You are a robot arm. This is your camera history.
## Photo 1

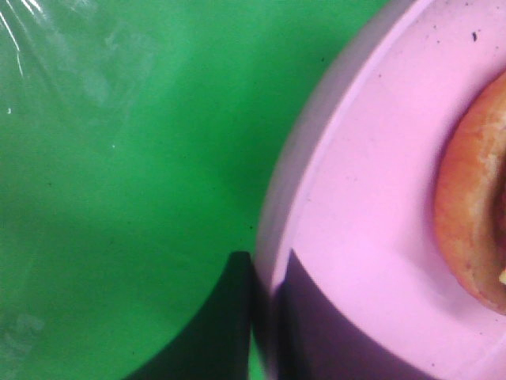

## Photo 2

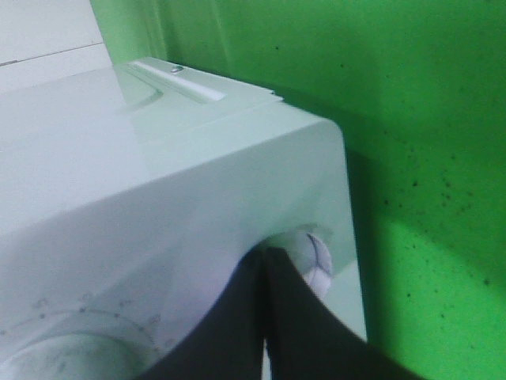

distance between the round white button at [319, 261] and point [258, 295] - 3.2 centimeters.
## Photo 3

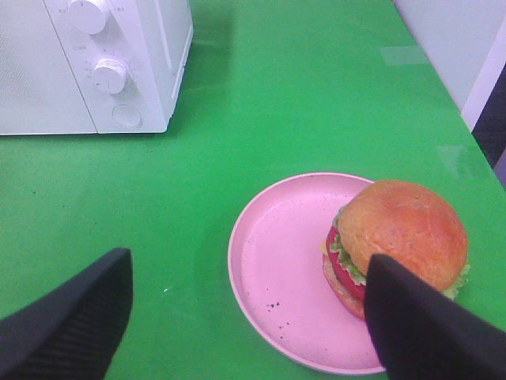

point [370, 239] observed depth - 31.6 centimeters.
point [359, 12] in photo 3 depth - 74.9 centimeters.
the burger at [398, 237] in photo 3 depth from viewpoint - 31.4 centimeters.
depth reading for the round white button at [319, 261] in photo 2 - 11.9 centimeters.
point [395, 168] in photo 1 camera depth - 12.7 centimeters.
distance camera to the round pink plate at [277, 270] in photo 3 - 39.4 centimeters.
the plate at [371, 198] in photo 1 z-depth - 12.5 centimeters.
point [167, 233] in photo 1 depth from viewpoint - 21.9 centimeters.
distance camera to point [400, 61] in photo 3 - 64.3 centimeters.
